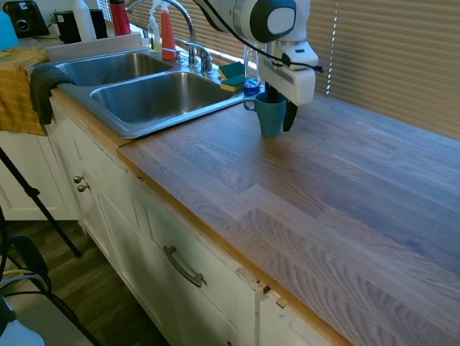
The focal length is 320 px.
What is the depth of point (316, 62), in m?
0.65
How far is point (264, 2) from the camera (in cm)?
54.5
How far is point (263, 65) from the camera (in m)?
0.78
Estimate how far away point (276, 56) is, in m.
0.67
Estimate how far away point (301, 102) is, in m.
0.67
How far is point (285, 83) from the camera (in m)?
0.70
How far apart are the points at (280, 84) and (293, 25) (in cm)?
14.9
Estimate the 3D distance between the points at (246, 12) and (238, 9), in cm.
2.4
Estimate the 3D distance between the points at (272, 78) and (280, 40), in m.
0.12
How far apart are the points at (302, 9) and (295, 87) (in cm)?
14.9
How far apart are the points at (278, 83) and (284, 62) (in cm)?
8.1
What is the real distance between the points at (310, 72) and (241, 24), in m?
0.17
